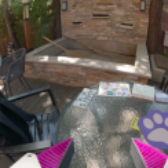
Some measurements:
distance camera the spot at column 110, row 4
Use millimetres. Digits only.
2632

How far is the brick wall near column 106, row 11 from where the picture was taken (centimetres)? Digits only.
279

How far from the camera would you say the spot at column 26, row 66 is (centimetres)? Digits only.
239

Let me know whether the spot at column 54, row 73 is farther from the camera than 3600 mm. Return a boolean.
false

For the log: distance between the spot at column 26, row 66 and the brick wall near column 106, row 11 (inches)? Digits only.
95

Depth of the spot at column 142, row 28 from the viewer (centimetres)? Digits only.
264

